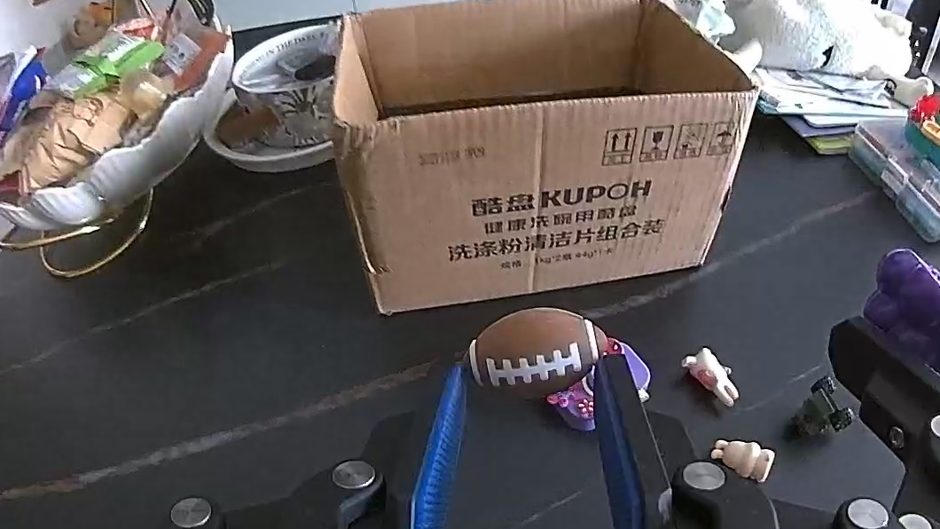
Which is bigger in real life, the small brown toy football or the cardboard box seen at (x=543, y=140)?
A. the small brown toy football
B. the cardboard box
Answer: B
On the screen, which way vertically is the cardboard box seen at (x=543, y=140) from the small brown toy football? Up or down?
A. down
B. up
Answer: B
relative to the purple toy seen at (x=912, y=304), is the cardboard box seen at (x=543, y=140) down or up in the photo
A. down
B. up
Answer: B
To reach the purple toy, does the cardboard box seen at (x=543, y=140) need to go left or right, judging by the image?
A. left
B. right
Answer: B
